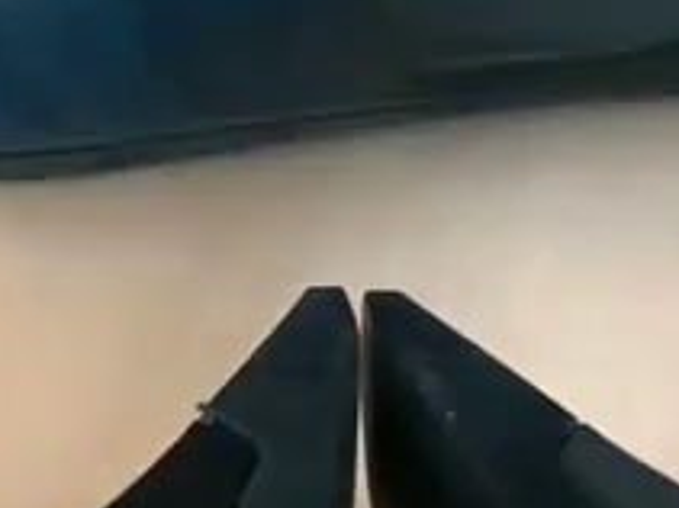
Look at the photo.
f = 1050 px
depth from camera for the spot at pixel (503, 319)
Approximately 0.279 m
Can you tell how far the spot at pixel (20, 406) is from the camera?
Approximately 0.281 m
The spot at pixel (181, 393) and the spot at pixel (593, 474): which is further from the camera?
The spot at pixel (181, 393)
Estimate the true distance between the spot at pixel (593, 474) and the spot at pixel (503, 319).
Approximately 0.212 m
Estimate the camera's range to the spot at pixel (69, 207).
Approximately 0.290 m
Depth reading at the spot at pixel (577, 274)?
Approximately 0.281 m
